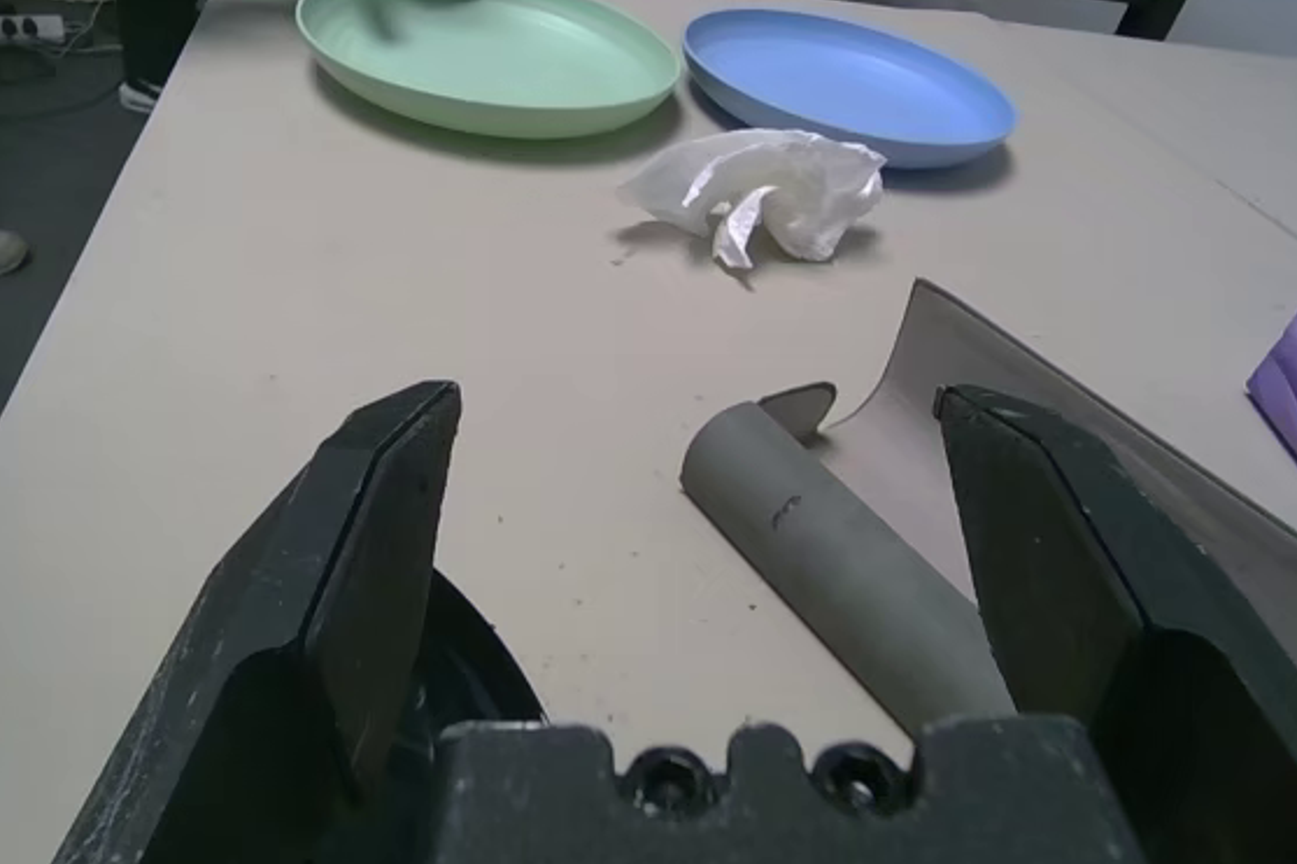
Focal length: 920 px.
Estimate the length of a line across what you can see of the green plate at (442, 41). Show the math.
Real size ≈ 18.0 cm
Edge pixels: (298, 5), (666, 97)
Size in pixels = √((666 − 298)² + (97 − 5)²) = 379 px
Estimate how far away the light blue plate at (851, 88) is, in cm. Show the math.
Real size ≈ 18.3 cm
Edge pixels: (686, 40), (1006, 134)
Size in pixels = √((1006 − 686)² + (134 − 40)²) = 334 px
Depth = focal length × real size ÷ size in pixels = 920 × 18.3 ÷ 334 = 50.4 cm
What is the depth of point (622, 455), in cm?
26.2
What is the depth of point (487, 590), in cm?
21.5
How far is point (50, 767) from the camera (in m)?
0.163
